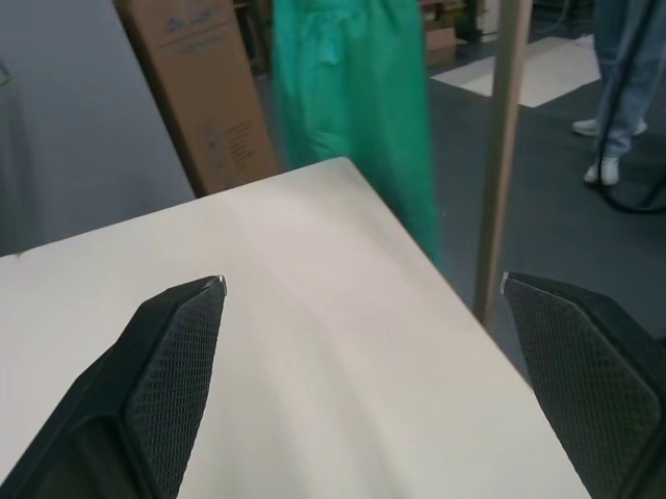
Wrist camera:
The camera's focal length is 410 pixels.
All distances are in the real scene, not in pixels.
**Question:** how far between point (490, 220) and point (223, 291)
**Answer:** 744 millimetres.

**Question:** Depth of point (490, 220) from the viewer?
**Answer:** 770 millimetres.

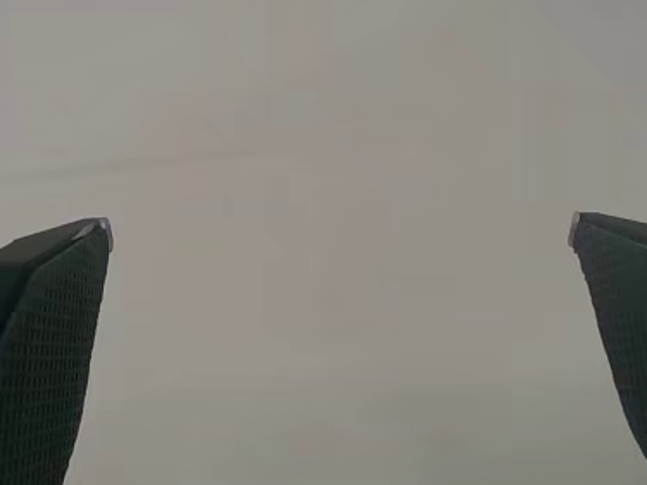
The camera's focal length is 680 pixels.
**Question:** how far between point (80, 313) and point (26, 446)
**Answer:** 21 millimetres.

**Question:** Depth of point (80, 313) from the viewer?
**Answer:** 89 millimetres.

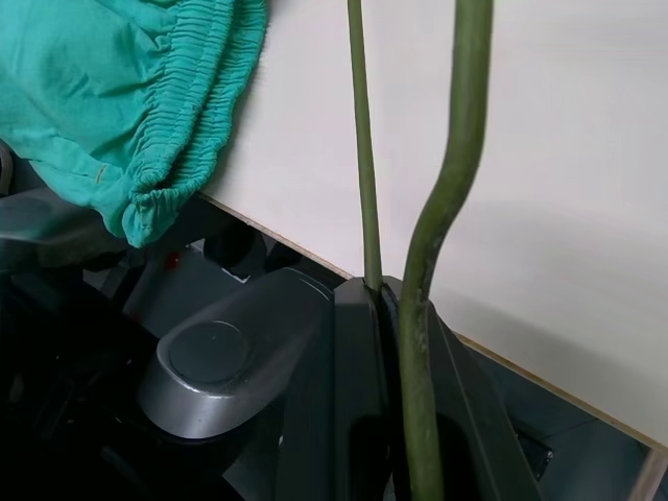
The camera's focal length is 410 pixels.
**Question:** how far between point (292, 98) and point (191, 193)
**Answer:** 62 millimetres.

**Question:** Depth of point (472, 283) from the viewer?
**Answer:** 146 millimetres.

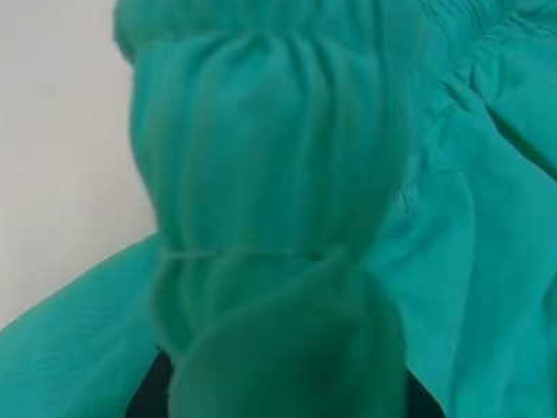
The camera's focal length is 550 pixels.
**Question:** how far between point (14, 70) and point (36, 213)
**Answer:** 85 millimetres.

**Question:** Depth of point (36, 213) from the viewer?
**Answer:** 210 millimetres.

